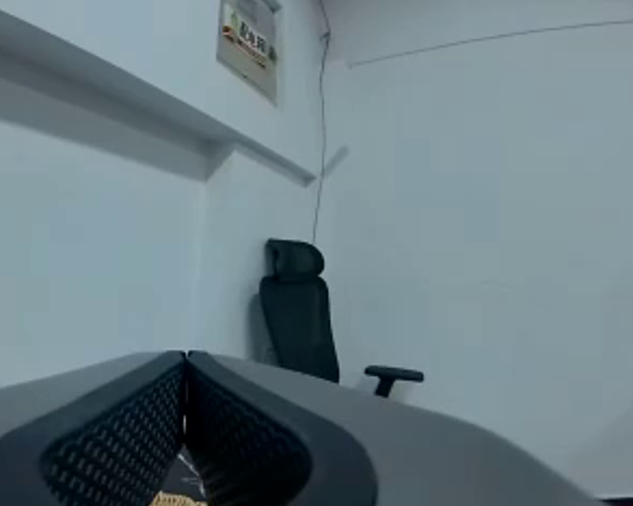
Question: How far is pixel [14, 33] from where the picture was taken? A rough figure will do. Write numbers in words.
Answer: Thirteen inches

Question: Which sits further from the lens, pixel [305, 312] or pixel [27, 325]?
Answer: Pixel [305, 312]

Question: How much further from the lens than pixel [240, 14] is pixel [437, 37]? A rough figure will do. Write numbers in words.
Answer: Eighteen inches

Question: Estimate depth: pixel [44, 323]. A rough figure will do. Write numbers in words.
Answer: Twenty-two inches

Question: Straight-line distance, pixel [305, 312] to pixel [27, 325]? A rough figure will do. Write numbers in words.
Answer: Thirty-eight inches

Question: What's the z-distance of pixel [48, 137] from the camera? A rough figure will do. Write numbers in words.
Answer: Twenty inches

Question: Report the point-to-point distance between pixel [14, 33] and pixel [437, 37]. A rough figure will do. Write numbers in words.
Answer: Sixty-nine inches

